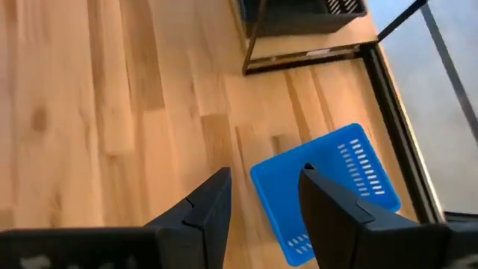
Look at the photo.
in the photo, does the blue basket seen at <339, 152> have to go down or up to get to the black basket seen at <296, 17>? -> Up.
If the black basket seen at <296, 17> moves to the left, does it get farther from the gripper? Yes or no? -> No.
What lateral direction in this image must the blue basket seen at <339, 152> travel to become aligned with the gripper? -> Left.
